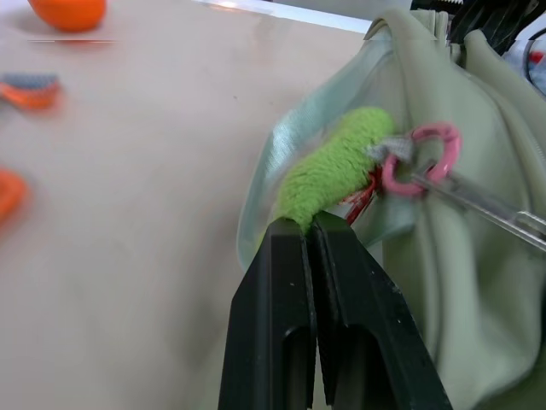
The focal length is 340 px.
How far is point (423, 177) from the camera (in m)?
0.087
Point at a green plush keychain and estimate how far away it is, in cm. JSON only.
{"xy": [328, 171], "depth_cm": 9.4}
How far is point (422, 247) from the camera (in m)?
0.081
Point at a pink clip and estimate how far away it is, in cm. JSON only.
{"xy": [423, 158], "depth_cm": 9.1}
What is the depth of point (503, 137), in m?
0.107
